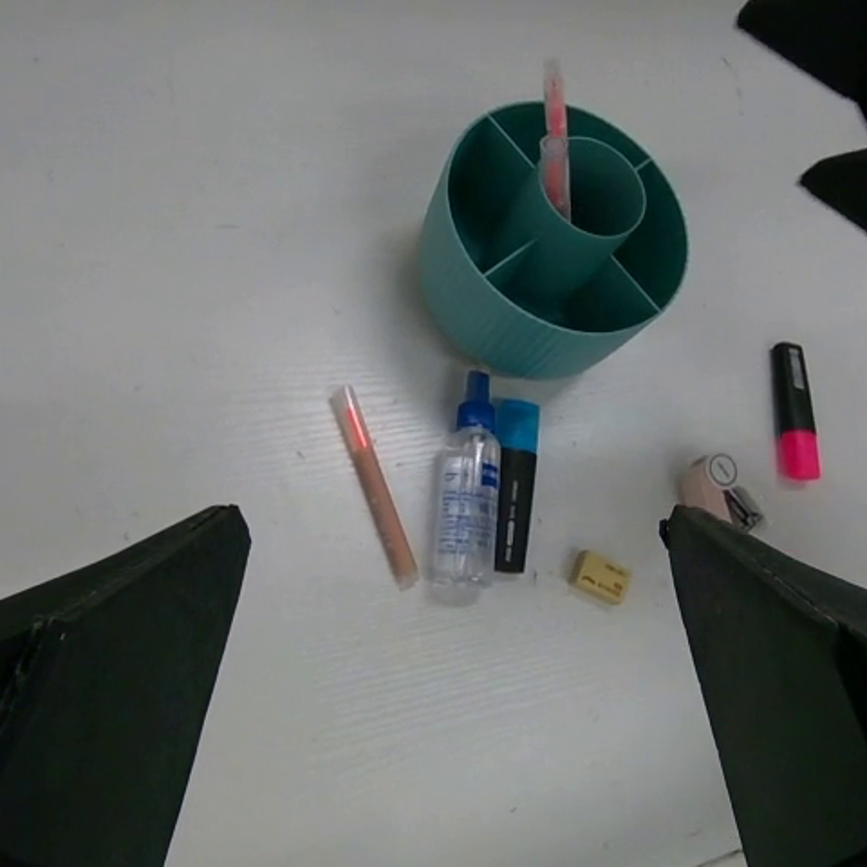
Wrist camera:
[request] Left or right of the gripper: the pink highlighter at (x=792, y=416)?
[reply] right
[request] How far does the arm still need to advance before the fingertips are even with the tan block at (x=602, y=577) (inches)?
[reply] around 5 in
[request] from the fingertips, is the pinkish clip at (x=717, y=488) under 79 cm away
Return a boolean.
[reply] true
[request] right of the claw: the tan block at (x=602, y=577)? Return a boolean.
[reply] true
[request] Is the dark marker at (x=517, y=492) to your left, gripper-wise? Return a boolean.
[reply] false
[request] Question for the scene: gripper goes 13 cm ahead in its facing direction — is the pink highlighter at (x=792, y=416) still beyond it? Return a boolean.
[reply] true
